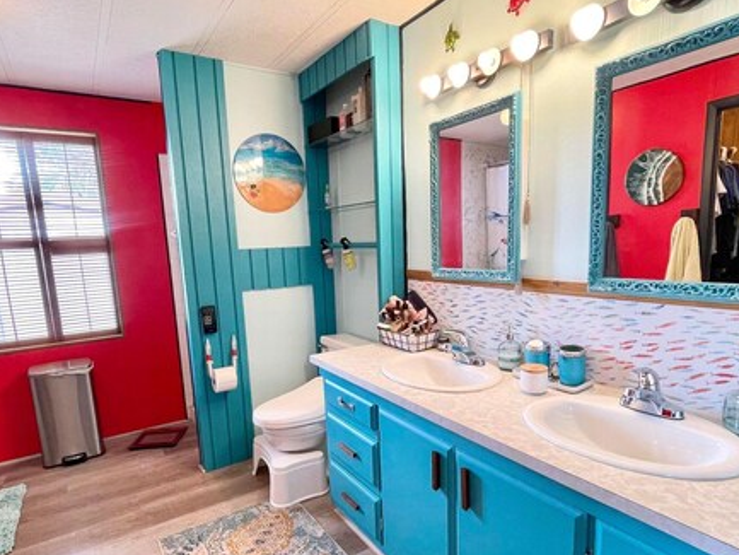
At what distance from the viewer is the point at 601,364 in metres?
1.50

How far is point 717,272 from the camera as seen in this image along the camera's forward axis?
47.6 inches

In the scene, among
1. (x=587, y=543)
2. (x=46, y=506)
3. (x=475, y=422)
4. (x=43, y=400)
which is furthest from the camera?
(x=43, y=400)

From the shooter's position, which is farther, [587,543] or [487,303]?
[487,303]

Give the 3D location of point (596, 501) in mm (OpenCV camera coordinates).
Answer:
(511, 505, 940)

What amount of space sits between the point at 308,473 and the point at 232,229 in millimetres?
1505

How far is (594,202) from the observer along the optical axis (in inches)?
58.6

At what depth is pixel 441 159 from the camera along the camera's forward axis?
6.90 feet

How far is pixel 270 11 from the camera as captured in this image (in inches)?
83.5

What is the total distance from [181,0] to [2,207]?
1.93 m

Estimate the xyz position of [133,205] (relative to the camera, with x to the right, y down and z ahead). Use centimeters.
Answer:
(-171, -50, 323)

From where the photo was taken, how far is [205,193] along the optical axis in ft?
8.55

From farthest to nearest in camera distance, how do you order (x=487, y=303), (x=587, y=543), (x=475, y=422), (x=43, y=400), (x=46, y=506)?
(x=43, y=400), (x=46, y=506), (x=487, y=303), (x=475, y=422), (x=587, y=543)

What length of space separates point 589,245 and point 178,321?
2.99 m

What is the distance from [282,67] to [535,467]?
8.67 ft

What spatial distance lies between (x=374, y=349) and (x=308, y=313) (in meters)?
0.93

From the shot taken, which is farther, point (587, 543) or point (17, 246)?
point (17, 246)

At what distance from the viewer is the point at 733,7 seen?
1.20m

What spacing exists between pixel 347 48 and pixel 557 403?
2.06 m

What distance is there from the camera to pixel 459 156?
2.01 meters

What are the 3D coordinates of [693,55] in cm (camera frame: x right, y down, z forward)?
(90, -60, 126)

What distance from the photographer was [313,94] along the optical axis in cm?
280

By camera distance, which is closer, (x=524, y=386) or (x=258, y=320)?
(x=524, y=386)
